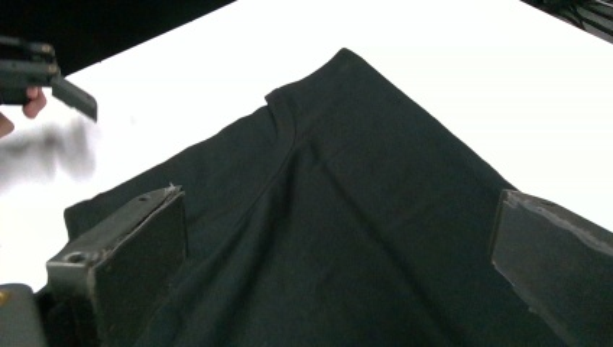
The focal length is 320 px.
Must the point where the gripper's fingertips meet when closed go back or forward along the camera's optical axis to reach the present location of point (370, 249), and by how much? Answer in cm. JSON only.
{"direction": "forward", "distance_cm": 10.8}

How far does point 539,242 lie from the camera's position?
72 millimetres

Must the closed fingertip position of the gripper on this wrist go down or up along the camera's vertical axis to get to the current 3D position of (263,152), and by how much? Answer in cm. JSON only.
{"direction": "up", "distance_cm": 2.5}

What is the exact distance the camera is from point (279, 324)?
0.669 feet

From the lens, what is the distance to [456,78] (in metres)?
0.30

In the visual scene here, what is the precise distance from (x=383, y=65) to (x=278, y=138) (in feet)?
0.44

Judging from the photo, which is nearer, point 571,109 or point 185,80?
point 571,109

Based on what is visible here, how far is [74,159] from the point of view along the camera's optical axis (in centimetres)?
31.6

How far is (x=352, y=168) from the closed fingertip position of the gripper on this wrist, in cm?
14.8

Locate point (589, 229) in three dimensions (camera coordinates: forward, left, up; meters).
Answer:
(0.065, -0.059, -0.012)

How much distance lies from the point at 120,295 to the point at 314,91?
10.85 inches

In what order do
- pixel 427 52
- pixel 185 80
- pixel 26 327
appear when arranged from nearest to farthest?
pixel 26 327 < pixel 427 52 < pixel 185 80

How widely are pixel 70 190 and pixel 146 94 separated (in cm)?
12.7

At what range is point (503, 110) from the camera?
10.68 inches

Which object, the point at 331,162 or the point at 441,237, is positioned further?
the point at 331,162

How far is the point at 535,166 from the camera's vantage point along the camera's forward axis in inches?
9.43

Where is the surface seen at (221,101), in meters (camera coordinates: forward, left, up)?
(0.328, 0.088, 0.075)

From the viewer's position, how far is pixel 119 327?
6.0cm

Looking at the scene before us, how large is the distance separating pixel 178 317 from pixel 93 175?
17.3 centimetres

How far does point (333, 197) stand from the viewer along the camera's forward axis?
0.25 m

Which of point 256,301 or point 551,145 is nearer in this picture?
point 256,301

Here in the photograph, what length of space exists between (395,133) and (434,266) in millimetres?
114

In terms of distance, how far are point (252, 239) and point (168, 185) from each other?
9.8 cm

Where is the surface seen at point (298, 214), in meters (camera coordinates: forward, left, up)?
(0.243, 0.006, -0.032)

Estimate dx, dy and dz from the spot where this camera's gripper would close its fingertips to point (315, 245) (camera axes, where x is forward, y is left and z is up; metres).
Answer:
(0.116, 0.002, -0.045)

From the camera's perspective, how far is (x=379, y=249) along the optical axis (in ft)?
0.72

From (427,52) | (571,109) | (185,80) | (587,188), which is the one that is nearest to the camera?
(587,188)
